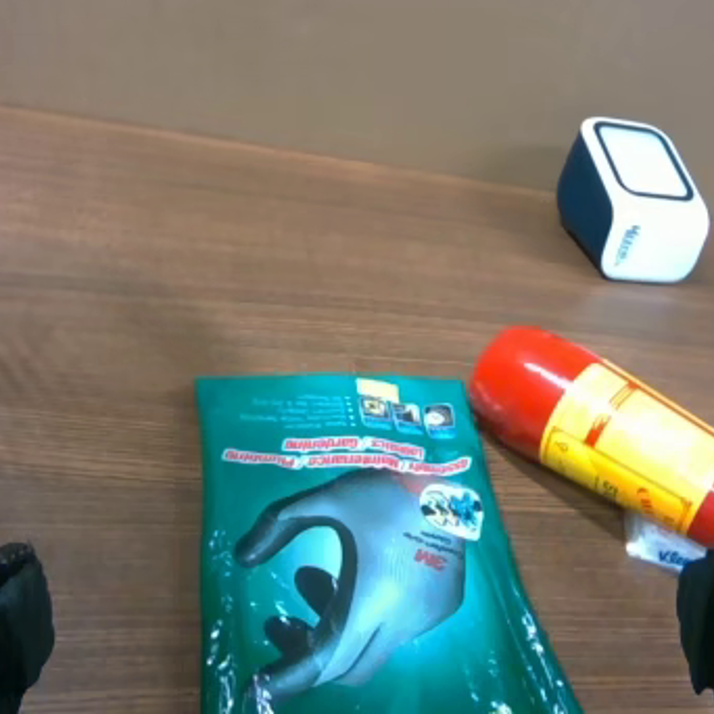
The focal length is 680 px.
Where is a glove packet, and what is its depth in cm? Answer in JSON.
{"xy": [370, 619], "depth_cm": 24.3}
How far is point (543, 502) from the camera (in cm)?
33.2
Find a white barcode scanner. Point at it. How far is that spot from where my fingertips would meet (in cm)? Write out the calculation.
Where the fingertips would meet: at (371, 580), depth ≈ 9.5 cm
White barcode scanner: at (631, 203), depth ≈ 50.6 cm
Forward = object depth - fingertip depth = 50.6 - 9.5 = 41.1 cm
Right of the fingertips ≈ 19.0 cm
Down from the fingertips ≈ -13.6 cm
Straight-line distance = sqrt(forward^2 + right^2 + down^2) = sqrt(41.1^2 + 19.0^2 + (-13.6)^2) = 47.3 cm
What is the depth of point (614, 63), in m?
0.581
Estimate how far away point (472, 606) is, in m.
0.257
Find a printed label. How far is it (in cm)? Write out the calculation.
Location: (627, 443)
Edges: (560, 402), (705, 494)
Span in pixels = sqrt((705 - 560)^2 + (494 - 402)^2) = 172 px
Real span ≈ 7.1 cm
Depth = focal length * real span / span in pixels = 680 * 7.1 / 172 = 28.1 cm
